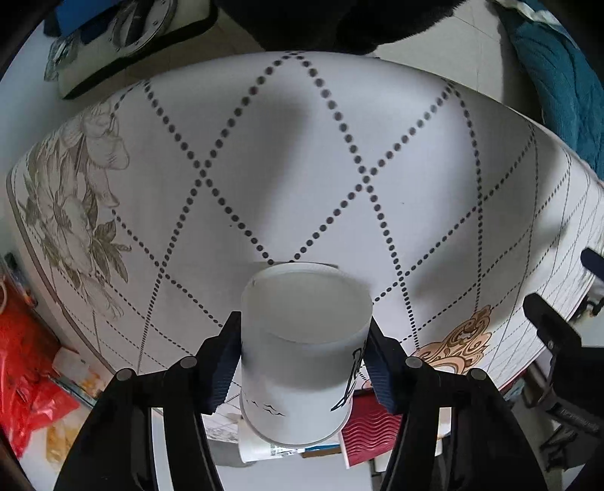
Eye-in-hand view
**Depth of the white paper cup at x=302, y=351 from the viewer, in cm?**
8.1 cm

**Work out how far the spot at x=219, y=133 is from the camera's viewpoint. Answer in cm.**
8.3 cm

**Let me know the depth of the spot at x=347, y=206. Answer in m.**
0.104 m

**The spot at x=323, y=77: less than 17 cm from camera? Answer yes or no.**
yes

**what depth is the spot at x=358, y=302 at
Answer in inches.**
4.0 in

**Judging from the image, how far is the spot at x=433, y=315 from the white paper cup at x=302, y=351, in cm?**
12.6 cm

